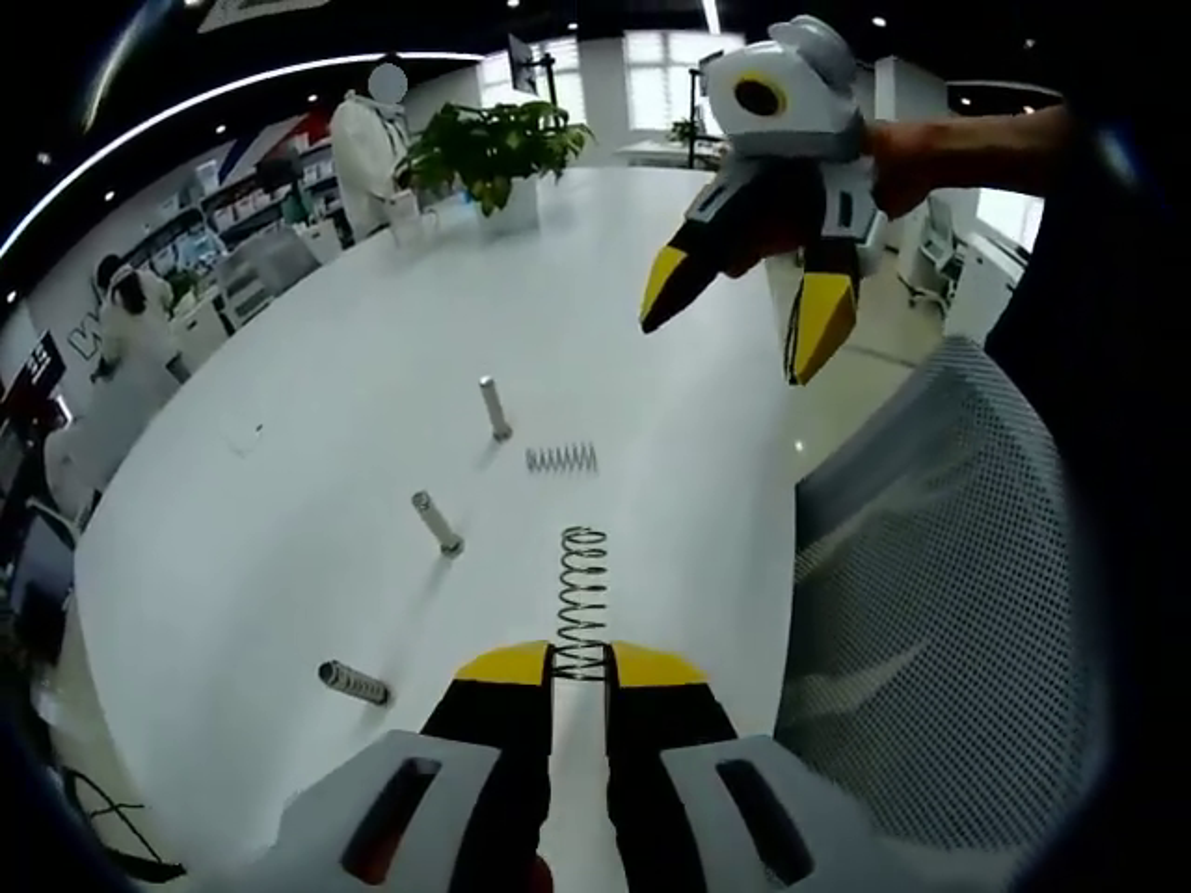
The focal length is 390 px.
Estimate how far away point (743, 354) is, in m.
0.376
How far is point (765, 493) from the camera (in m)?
0.265
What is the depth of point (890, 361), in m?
1.666
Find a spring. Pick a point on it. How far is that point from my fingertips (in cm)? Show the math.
Where the fingertips would meet: at (596, 648), depth ≈ 11.6 cm
Spring: at (577, 456), depth ≈ 30.2 cm
Forward = object depth - fingertip depth = 30.2 - 11.6 = 18.6 cm
Right of the fingertips ≈ -1.0 cm
Down from the fingertips ≈ -6.4 cm
Straight-line distance = sqrt(forward^2 + right^2 + down^2) = sqrt(18.6^2 + (-1.0)^2 + (-6.4)^2) = 19.7 cm
